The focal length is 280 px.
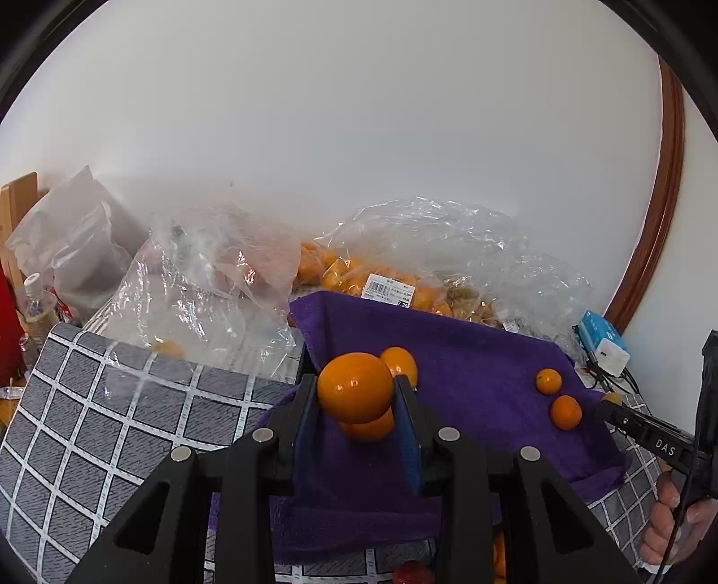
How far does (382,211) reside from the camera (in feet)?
1.06

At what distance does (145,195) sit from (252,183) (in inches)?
8.19

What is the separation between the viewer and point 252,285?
23.9 centimetres

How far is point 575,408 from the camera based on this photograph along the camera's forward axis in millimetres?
211

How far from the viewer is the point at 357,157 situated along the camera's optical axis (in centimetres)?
33.9

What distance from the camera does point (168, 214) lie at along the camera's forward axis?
239 mm

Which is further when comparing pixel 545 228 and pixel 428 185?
pixel 545 228

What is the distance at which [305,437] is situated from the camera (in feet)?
0.27

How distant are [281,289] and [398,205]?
0.18m

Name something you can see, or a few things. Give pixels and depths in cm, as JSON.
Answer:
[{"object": "smooth orange fruit", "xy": [350, 382], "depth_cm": 10.1}, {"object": "purple towel", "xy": [471, 360], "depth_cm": 28.6}]

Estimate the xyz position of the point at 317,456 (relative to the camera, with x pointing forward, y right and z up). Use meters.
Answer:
(0.158, -0.024, -0.092)

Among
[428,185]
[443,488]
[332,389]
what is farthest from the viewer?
[428,185]

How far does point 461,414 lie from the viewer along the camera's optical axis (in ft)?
0.71

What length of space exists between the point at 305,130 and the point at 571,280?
0.46 metres

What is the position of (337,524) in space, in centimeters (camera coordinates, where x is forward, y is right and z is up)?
(10.0, -0.8, -9.9)

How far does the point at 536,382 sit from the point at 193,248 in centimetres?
40.0

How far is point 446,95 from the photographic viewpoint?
286 mm

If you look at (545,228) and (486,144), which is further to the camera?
(545,228)
